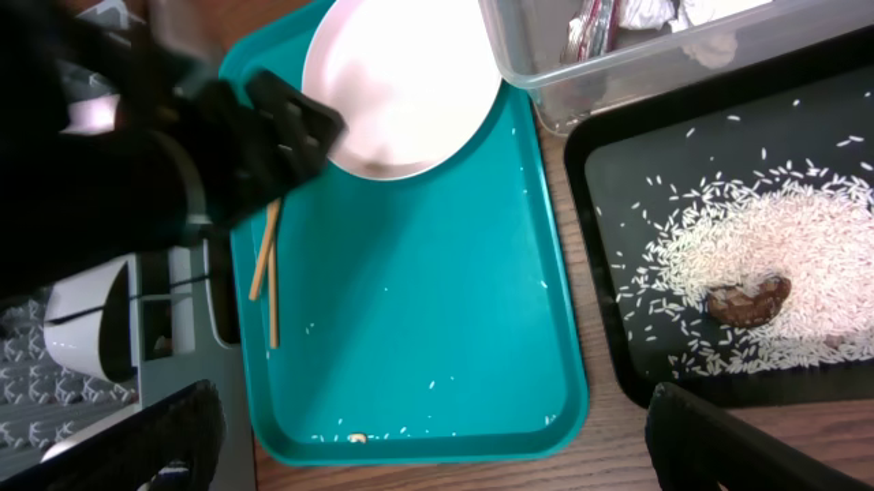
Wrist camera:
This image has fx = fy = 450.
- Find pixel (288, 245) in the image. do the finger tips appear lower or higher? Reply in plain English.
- In the image, the finger tips appear lower than pixel (288, 245).
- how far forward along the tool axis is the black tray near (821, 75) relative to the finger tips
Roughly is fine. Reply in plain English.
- That'd be 21 cm.
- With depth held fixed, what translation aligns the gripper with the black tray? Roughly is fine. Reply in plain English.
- Approximately 23 cm to the right and 5 cm up.
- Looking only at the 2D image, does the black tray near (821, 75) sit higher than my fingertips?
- Yes.
